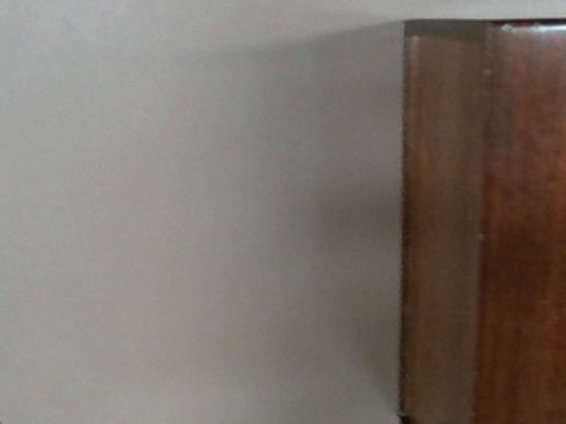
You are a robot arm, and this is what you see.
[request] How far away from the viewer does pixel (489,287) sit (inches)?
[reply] Approximately 15.9 inches.
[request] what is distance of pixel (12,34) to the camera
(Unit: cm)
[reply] Looks like 56.5 centimetres.
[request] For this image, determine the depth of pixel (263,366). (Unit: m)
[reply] Close to 0.643 metres.
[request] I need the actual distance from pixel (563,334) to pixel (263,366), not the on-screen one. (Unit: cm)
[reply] 29.6 centimetres or so.
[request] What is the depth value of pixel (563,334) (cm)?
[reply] 41.3 centimetres.
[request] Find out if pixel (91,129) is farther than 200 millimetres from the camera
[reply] yes
